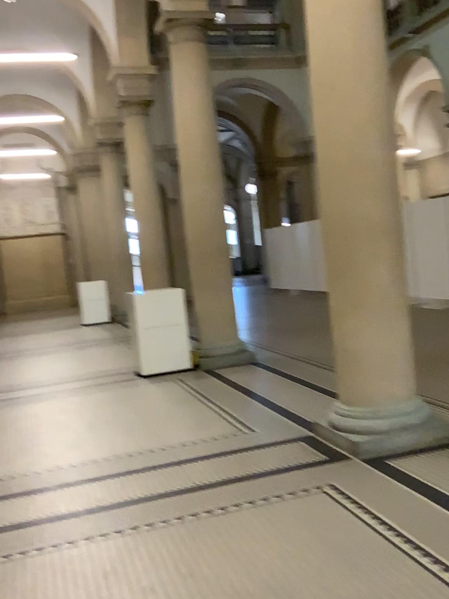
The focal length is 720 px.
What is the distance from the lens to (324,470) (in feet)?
14.2

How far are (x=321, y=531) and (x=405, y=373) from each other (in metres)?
1.54

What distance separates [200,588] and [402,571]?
841 mm

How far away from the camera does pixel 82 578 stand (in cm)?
327

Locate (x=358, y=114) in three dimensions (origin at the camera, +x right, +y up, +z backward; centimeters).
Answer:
(85, 118, -455)

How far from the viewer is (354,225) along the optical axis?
15.1ft

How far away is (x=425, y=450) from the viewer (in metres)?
4.42

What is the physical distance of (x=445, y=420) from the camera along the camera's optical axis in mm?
4743

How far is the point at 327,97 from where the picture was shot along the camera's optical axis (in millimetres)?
4545

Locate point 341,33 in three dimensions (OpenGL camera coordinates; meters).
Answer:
(0.73, 1.67, -4.48)

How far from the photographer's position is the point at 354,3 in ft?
14.7

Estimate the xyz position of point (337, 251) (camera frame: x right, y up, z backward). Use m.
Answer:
(0.75, 0.31, -4.70)

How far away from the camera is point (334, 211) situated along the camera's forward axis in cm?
466

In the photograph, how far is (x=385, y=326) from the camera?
4.63m
